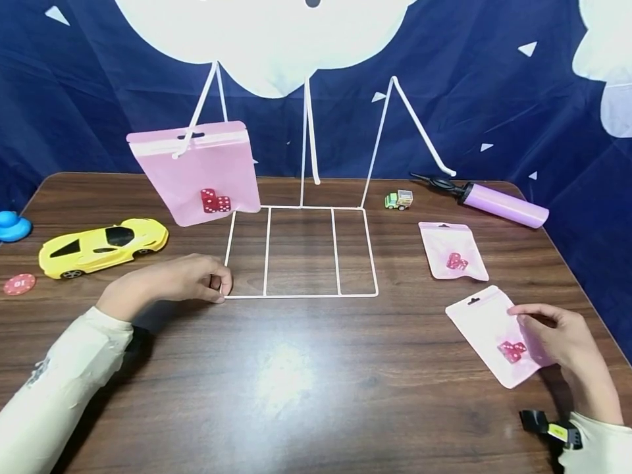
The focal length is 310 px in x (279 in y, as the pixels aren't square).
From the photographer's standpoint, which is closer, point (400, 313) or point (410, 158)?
point (400, 313)

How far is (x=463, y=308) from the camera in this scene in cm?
50.4

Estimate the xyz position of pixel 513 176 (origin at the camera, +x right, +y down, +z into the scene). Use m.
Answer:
(0.464, -0.159, 0.705)

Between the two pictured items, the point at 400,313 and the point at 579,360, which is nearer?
the point at 579,360

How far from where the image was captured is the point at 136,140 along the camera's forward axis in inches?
11.13

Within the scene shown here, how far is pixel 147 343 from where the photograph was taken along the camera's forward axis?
446 millimetres

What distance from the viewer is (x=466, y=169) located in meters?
0.690

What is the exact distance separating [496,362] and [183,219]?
49.4 cm

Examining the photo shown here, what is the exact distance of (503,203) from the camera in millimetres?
610

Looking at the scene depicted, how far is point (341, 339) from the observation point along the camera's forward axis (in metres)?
0.470

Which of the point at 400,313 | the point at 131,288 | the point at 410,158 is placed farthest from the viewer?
the point at 410,158

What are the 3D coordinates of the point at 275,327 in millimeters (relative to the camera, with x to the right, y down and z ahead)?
(-61, 152, 476)

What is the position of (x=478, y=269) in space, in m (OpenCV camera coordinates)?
(0.294, 0.065, 0.544)

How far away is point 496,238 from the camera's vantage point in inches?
23.93

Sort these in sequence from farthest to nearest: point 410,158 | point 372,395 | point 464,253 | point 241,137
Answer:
point 410,158
point 464,253
point 372,395
point 241,137

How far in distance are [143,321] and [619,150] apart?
0.804 meters

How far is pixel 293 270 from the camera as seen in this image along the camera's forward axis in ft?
1.759

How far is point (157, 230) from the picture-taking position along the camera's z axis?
0.537 metres

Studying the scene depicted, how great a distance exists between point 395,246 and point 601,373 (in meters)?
0.337

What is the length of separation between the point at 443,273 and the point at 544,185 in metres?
0.348

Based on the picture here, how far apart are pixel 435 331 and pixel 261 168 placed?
478mm

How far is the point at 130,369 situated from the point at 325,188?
0.478 m

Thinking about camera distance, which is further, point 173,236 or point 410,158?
point 410,158
